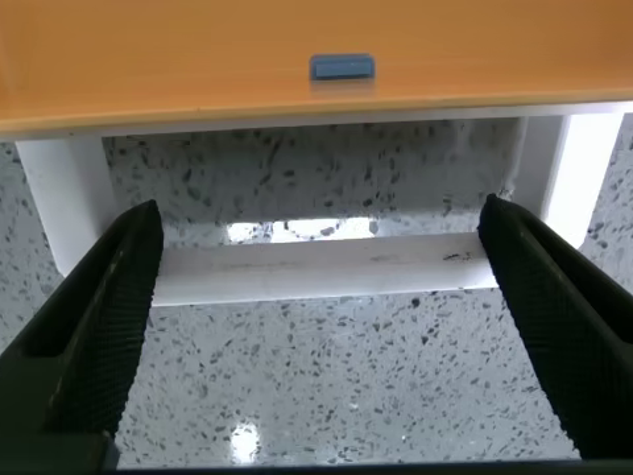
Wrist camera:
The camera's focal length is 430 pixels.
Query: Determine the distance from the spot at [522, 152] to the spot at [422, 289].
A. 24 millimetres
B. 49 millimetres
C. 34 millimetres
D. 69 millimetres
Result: B
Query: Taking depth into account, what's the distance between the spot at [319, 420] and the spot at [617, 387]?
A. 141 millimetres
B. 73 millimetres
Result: A
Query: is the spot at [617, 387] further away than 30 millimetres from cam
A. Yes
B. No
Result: A
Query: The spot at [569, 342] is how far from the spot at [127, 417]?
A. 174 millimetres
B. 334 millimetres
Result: A
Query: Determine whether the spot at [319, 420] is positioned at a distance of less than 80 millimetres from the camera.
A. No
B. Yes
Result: A
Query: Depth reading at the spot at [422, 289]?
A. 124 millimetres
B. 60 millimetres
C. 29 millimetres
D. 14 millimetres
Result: A
